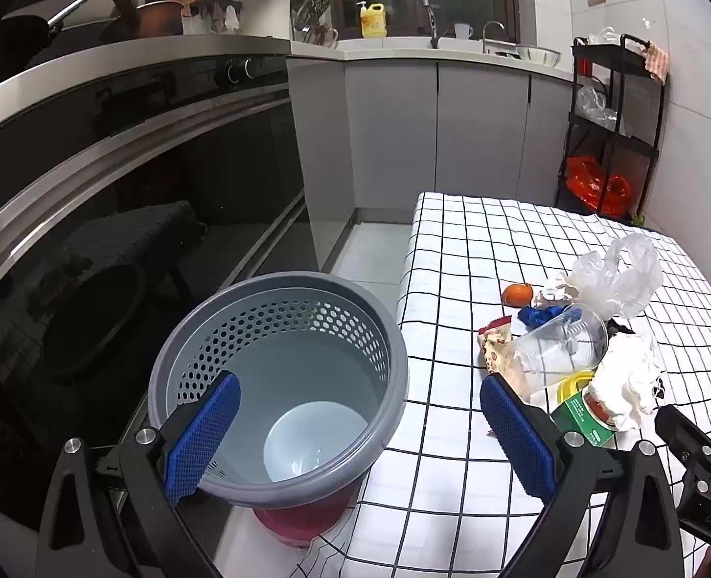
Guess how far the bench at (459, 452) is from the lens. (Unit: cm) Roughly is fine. about 20cm
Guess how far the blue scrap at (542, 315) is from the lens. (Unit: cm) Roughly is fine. about 29cm
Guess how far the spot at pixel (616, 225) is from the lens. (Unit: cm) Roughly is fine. about 46cm
